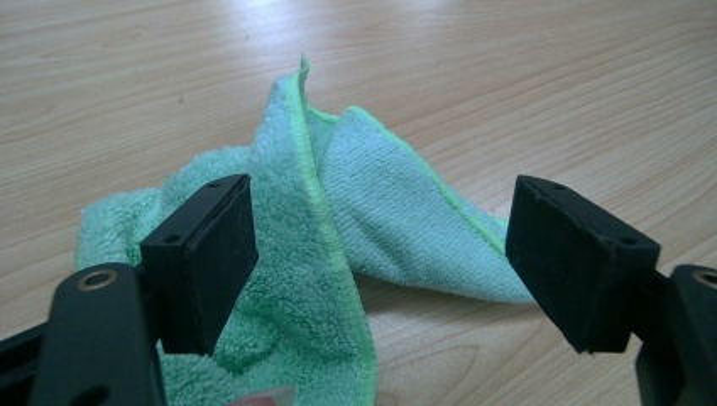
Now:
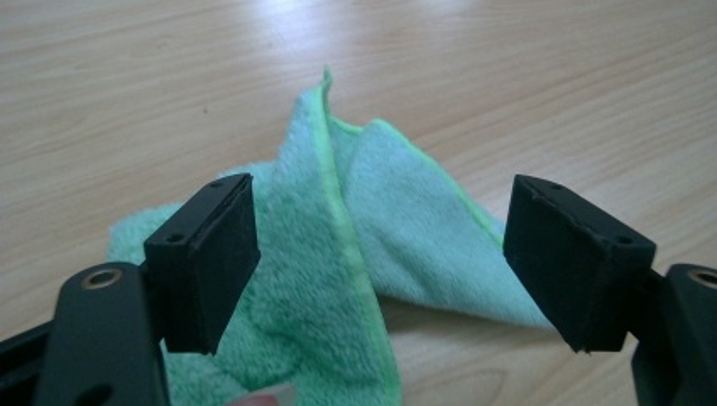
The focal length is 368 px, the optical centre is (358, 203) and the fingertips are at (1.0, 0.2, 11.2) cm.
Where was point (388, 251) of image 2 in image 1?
[363, 230]
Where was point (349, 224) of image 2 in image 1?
[325, 203]
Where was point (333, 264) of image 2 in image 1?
[310, 241]
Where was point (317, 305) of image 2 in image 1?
[293, 281]
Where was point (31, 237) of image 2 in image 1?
out of view
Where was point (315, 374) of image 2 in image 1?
[292, 353]
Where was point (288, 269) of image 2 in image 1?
[264, 247]
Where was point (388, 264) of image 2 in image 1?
[363, 242]
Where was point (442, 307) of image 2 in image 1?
[415, 283]
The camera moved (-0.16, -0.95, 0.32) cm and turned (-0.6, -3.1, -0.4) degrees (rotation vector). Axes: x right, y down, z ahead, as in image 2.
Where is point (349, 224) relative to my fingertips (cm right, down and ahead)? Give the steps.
Same point in image 1: (325, 203)
Lens distortion: small
Corrected for the turn = (325, 203) rotated by (0.6, 3.1, 0.4) degrees = (345, 199)
Disparity in y = 199 - 224 = -25 px
Pixels from centre = 199 - 203 = -4 px
Depth = (focal length * move down - pixels from centre * move ahead) / disparity = (368 * (-0.95) - (-4) * 0.32) / (-25) = (-349.6 - (-1.28)) / (-25) = -348.32 / (-25) = 13.9 cm
Right of the camera = (x - centre x) * depth / focal length = (349 - 358) * 13.9 / 368 = -0.3 cm
Down from the camera = (y - centre y) * depth / focal length = (224 - 203) * 13.9 / 368 = 0.8 cm
From the fingertips = (right, down, depth) - fingertips = (-0.3, 0.8, 13.9) - (1.0, 0.2, 11.2) = (-1.3, 0.6, 2.7) cm
If I closed now, would that point be between the fingertips? no
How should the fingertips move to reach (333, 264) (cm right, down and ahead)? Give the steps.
Same point in image 1: (310, 241)
Lens distortion: small
Corrected for the turn = (310, 241) rotated by (0.6, 3.1, 0.4) degrees = (330, 237)
Disparity in y = 237 - 264 = -27 px
Pixels from centre = 237 - 203 = 34 px
Depth = (focal length * move down - pixels from centre * move ahead) / disparity = (368 * (-0.95) - 34 * 0.32) / (-27) = (-349.6 - 10.88) / (-27) = -360.48 / (-27) = 13.4 cm
Right of the camera = (x - centre x) * depth / focal length = (333 - 358) * 13.4 / 368 = -0.9 cm
Down from the camera = (y - centre y) * depth / focal length = (264 - 203) * 13.4 / 368 = 2.2 cm
From the fingertips = (right, down, depth) - fingertips = (-0.9, 2.2, 13.4) - (1.0, 0.2, 11.2) = (-1.9, 2.0, 2.2) cm
If I closed now, would that point be between the fingertips? no
